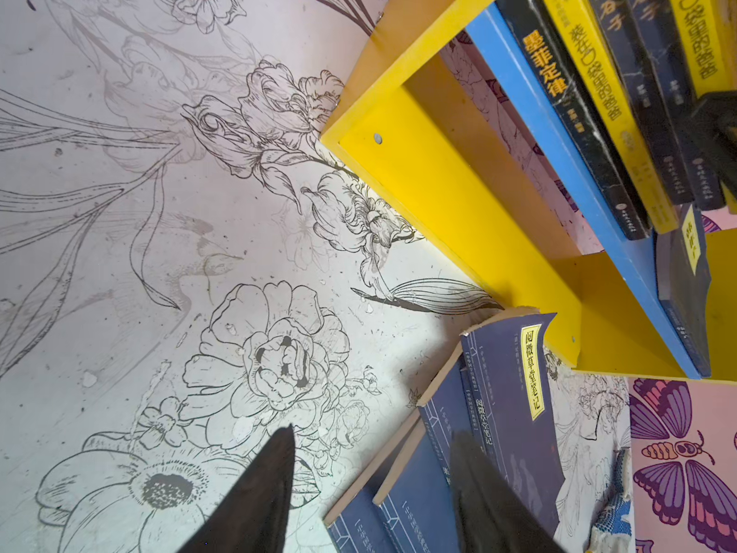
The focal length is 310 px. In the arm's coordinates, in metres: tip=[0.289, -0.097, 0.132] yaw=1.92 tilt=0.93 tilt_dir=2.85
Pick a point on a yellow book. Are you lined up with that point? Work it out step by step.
Yellow book: at (574, 20)
Going straight down, the gripper lands at: (238, 400)
Offset right in the image ≈ 0.088 m
Offset up in the image ≈ 0.172 m
Image right, in the arm's axes = (cos(yaw), sin(yaw)) = (cos(1.92), sin(1.92)) = (-0.342, 0.940)
Image up, in the arm's axes = (-sin(yaw), cos(yaw)) = (-0.940, -0.342)
Move = offset right × image right + offset up × image up = 0.088 × (-0.342, 0.940) + 0.172 × (-0.940, -0.342) = (-0.192, 0.024) m
New position = tip + move = (0.289, -0.097) + (-0.192, 0.024) = (0.097, -0.073) m
Length of the move = √((-0.192)² + 0.024²) = 0.193 m
Lined up (within 0.02 m)? 0.193 ≥ 0.02, so no
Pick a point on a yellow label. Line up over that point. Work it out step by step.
Yellow label: at (531, 331)
Going straight down, the gripper lands at: (238, 400)
Offset right in the image ≈ 0.276 m
Offset up in the image ≈ 0.045 m
Image right, in the arm's axes = (cos(yaw), sin(yaw)) = (cos(1.92), sin(1.92)) = (-0.342, 0.940)
Image up, in the arm's axes = (-sin(yaw), cos(yaw)) = (-0.940, -0.342)
Move = offset right × image right + offset up × image up = 0.276 × (-0.342, 0.940) + 0.045 × (-0.940, -0.342) = (-0.137, 0.244) m
New position = tip + move = (0.289, -0.097) + (-0.137, 0.244) = (0.152, 0.147) m
Length of the move = √((-0.137)² + 0.244²) = 0.280 m
Lined up already (within 0.02 m)? 0.280 ≥ 0.02, so no
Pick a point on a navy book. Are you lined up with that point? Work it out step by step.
Navy book: at (414, 498)
Going straight down, the gripper lands at: (238, 400)
Offset right in the image ≈ 0.119 m
Offset up in the image ≈ -0.070 m
Image right, in the arm's axes = (cos(yaw), sin(yaw)) = (cos(1.92), sin(1.92)) = (-0.342, 0.940)
Image up, in the arm's axes = (-sin(yaw), cos(yaw)) = (-0.940, -0.342)
Move = offset right × image right + offset up × image up = 0.119 × (-0.342, 0.940) + (-0.070) × (-0.940, -0.342) = (0.025, 0.136) m
New position = tip + move = (0.289, -0.097) + (0.025, 0.136) = (0.314, 0.039) m
Length of the move = √(0.025² + 0.136²) = 0.138 m
Lined up (within 0.02 m)? 0.138 ≥ 0.02, so no
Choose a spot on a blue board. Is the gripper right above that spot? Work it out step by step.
Blue board: at (632, 254)
Going straight down, the gripper lands at: (238, 400)
Offset right in the image ≈ 0.264 m
Offset up in the image ≈ 0.100 m
Image right, in the arm's axes = (cos(yaw), sin(yaw)) = (cos(1.92), sin(1.92)) = (-0.342, 0.940)
Image up, in the arm's axes = (-sin(yaw), cos(yaw)) = (-0.940, -0.342)
Move = offset right × image right + offset up × image up = 0.264 × (-0.342, 0.940) + 0.100 × (-0.940, -0.342) = (-0.184, 0.214) m
New position = tip + move = (0.289, -0.097) + (-0.184, 0.214) = (0.105, 0.117) m
Length of the move = √((-0.184)² + 0.214²) = 0.282 m
Lined up (within 0.02 m)? 0.282 ≥ 0.02, so no
